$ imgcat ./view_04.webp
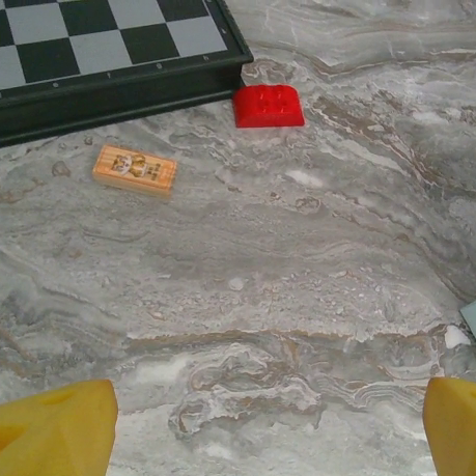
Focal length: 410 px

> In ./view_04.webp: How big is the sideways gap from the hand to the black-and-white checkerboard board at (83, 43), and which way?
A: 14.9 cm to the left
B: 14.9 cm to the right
A
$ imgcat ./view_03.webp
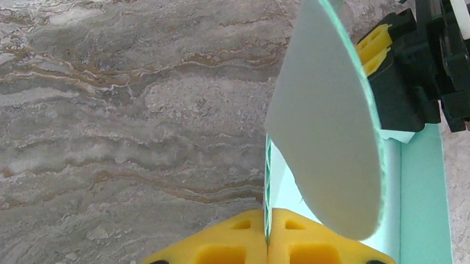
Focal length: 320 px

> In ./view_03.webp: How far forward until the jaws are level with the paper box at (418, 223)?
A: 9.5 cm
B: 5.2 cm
A
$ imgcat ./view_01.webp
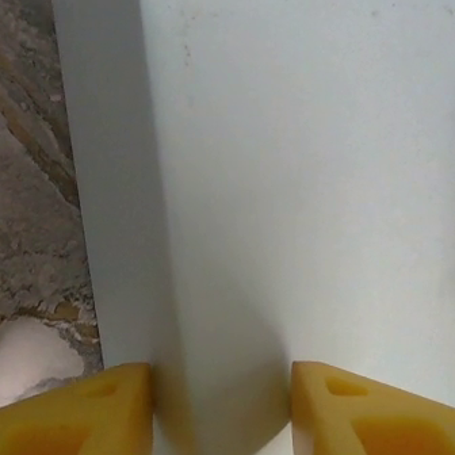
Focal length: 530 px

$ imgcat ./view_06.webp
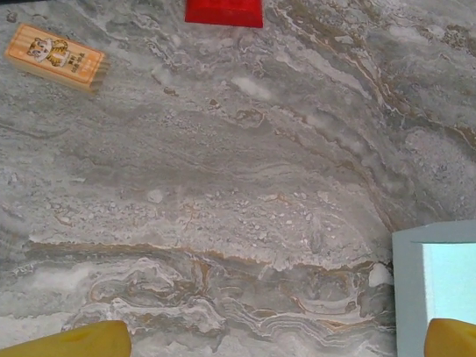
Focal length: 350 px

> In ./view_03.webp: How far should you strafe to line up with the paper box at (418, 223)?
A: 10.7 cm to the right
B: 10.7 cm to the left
A
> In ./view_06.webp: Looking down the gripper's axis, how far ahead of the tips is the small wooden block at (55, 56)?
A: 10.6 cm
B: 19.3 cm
B
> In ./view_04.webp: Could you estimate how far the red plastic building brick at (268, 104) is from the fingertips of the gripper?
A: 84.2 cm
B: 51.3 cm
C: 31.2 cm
C
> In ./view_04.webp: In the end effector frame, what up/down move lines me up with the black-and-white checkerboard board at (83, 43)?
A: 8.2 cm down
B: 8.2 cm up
B
